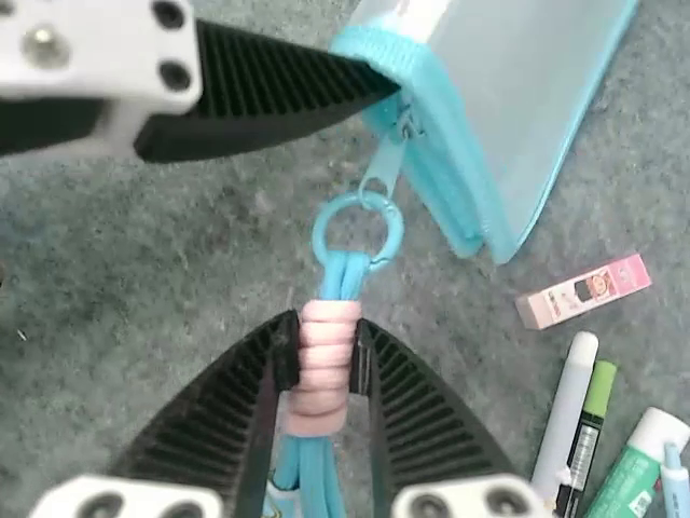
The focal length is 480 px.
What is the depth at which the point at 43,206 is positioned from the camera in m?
0.201

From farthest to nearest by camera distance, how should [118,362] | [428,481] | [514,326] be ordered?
[514,326] → [118,362] → [428,481]

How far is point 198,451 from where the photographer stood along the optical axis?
0.085m

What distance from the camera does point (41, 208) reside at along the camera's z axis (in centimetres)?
20.1

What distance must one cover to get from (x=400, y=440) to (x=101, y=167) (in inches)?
7.00

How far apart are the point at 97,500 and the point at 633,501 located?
228 mm

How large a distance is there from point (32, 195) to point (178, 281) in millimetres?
68

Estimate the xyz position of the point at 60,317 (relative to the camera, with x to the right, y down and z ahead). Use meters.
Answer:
(-0.121, 0.024, 0.200)

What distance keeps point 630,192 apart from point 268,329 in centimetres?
20.3

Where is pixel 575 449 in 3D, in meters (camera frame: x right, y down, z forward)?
(0.102, 0.088, 0.226)

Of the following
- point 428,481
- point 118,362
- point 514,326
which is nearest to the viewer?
point 428,481

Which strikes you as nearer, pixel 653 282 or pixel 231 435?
pixel 231 435

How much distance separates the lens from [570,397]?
0.735 feet

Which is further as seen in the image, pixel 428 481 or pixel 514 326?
pixel 514 326

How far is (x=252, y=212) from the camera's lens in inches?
8.36

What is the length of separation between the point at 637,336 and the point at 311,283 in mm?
162

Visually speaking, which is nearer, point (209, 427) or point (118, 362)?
point (209, 427)

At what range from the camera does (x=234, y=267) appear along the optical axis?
0.691ft

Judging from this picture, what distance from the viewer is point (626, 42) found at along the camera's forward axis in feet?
0.801

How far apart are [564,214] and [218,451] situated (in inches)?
7.93

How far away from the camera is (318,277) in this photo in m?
0.216

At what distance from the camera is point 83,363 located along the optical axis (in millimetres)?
201

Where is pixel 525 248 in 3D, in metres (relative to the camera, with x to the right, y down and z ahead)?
(0.081, -0.005, 0.230)
